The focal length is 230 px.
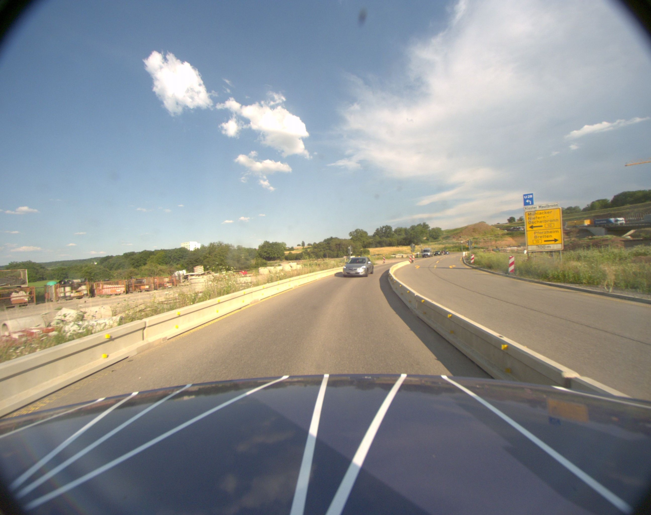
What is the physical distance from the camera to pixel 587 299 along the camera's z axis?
7.98 metres

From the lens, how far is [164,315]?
5.51m

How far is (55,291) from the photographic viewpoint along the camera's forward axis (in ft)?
43.7

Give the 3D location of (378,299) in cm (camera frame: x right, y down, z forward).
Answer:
(196, 148, 863)

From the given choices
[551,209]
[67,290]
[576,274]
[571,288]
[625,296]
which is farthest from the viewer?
[551,209]

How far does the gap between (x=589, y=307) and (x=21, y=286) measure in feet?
82.0

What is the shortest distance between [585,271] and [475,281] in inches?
176

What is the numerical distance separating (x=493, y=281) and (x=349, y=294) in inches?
354

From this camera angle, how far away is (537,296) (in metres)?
8.76

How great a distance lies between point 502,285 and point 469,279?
2.72 meters

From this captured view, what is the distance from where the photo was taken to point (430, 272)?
762 inches

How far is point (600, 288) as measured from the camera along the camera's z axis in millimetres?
8060

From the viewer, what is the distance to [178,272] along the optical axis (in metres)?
20.3

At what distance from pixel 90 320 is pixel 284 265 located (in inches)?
1043

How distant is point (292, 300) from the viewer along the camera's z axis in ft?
28.8

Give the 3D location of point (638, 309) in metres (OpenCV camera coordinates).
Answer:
(8.99, 1.41, 6.60)

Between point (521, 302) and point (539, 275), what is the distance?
7303mm

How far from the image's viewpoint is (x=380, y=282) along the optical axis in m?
13.7

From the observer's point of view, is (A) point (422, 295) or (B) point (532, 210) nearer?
(A) point (422, 295)

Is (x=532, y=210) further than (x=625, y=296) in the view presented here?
Yes

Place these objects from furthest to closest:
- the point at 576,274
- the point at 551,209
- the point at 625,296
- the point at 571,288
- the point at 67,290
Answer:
the point at 551,209, the point at 67,290, the point at 576,274, the point at 571,288, the point at 625,296

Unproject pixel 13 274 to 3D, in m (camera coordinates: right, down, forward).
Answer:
(-16.55, 0.79, 12.09)
